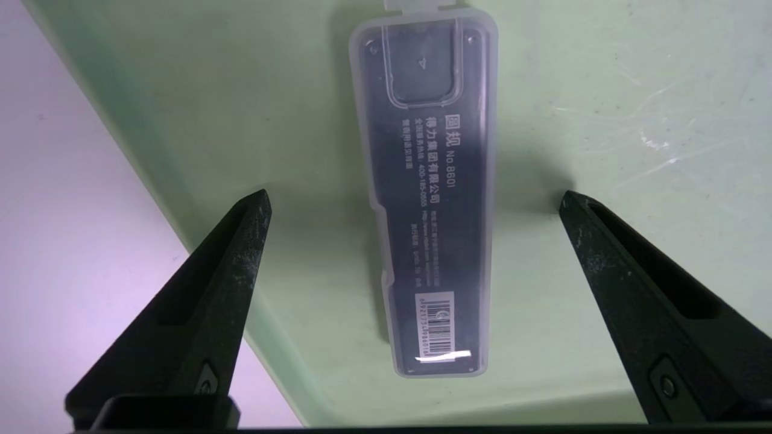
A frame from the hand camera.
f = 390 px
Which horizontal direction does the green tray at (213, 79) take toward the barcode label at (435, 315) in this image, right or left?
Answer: right
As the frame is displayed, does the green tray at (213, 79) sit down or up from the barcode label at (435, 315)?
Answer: up
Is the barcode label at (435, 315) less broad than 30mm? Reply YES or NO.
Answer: YES
